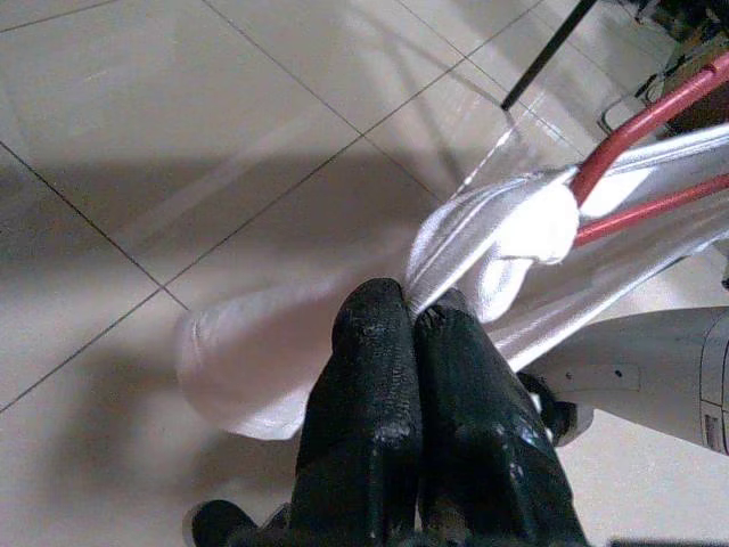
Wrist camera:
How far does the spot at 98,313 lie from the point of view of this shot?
27.3 inches
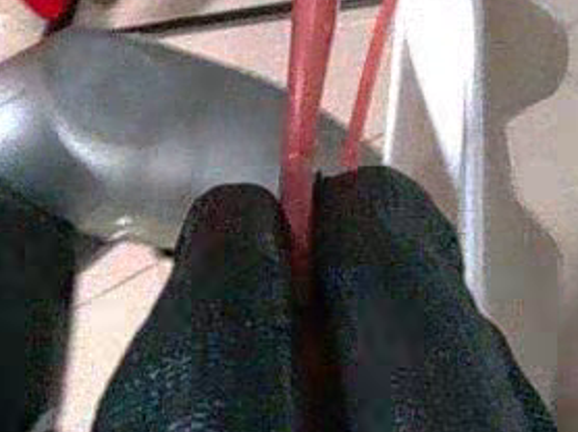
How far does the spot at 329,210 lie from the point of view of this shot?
3.3 inches
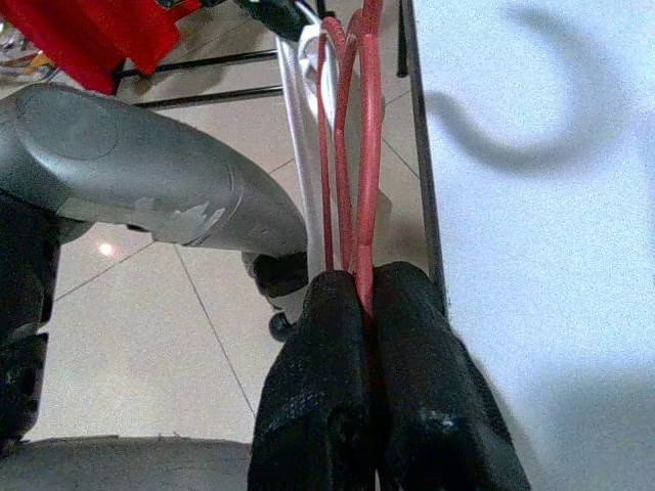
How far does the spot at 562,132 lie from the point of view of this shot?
4.4 inches
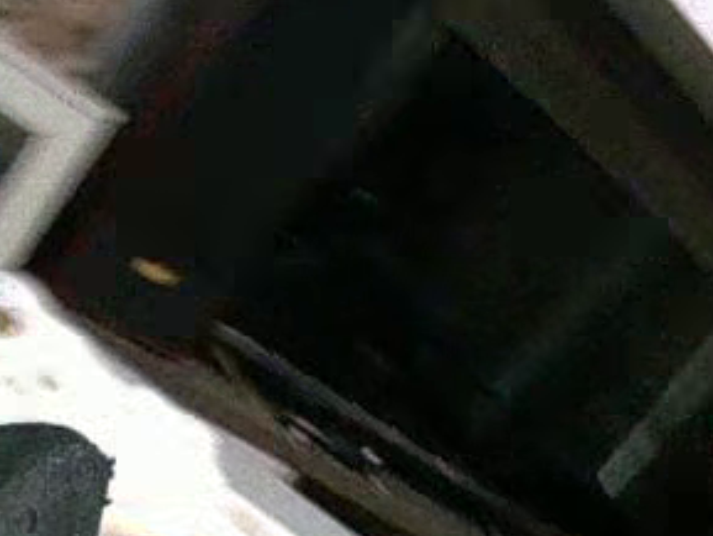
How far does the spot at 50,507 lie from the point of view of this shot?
3.4 inches
